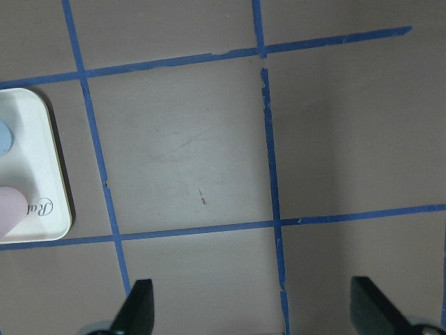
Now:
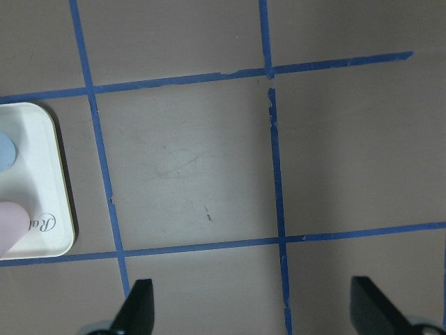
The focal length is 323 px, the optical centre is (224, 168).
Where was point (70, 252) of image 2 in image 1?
[67, 236]
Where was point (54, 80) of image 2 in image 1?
[46, 65]
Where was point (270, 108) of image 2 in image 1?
[263, 89]
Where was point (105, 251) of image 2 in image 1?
[102, 235]
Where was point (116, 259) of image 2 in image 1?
[112, 243]
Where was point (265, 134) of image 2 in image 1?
[259, 116]
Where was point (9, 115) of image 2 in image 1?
[3, 101]
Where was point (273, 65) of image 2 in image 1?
[265, 44]
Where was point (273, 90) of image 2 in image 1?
[266, 70]
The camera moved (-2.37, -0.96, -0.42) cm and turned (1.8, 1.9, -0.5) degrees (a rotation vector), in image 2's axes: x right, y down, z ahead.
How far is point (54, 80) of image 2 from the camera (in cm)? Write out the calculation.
Match in image 1: (46, 65)
Lens distortion: small
With the camera's turn undone = (46, 65) rotated by (-1.8, -1.9, 0.5) degrees = (34, 73)
Disparity in x = 34 - 54 = -20 px
Pixels from centre = 34 - 224 = -190 px
Depth = (focal length * move right - pixels from centre * move ahead) / disparity = (323 * (-2.37) - (-190) * (-0.42)) / (-20) = (-765.51 - 79.8) / (-20) = -845.31 / (-20) = 42.3 cm
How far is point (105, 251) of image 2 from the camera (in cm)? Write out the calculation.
Match in image 1: (102, 235)
Lens distortion: small
With the camera's turn undone = (102, 235) rotated by (-1.8, -1.9, 0.5) degrees = (88, 245)
Disparity in x = 88 - 105 = -17 px
Pixels from centre = 88 - 224 = -136 px
Depth = (focal length * move right - pixels from centre * move ahead) / disparity = (323 * (-2.37) - (-136) * (-0.42)) / (-17) = (-765.51 - 57.12) / (-17) = -822.63 / (-17) = 48.4 cm
